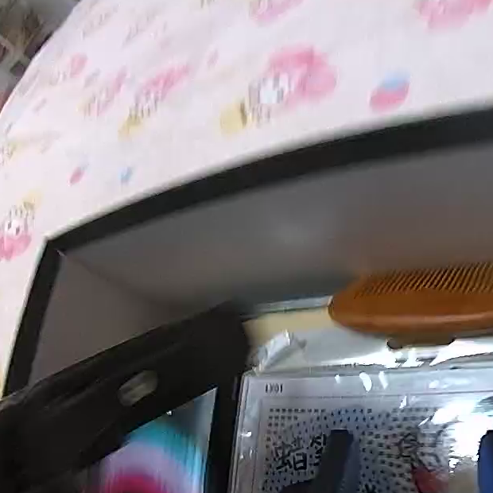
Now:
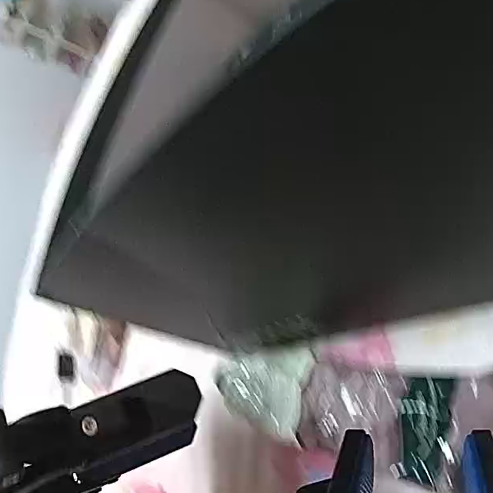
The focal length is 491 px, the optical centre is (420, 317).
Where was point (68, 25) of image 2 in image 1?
[3, 12]
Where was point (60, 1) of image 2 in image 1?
out of view
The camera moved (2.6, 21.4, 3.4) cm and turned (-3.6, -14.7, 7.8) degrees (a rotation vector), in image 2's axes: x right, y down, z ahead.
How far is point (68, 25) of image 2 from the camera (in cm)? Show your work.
In image 1: (3, 12)
Lens distortion: too large to triangulate
Estimated depth: about 164.4 cm
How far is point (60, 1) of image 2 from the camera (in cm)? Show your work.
In image 1: out of view, so can't triangulate
Estimated depth: about 161.8 cm
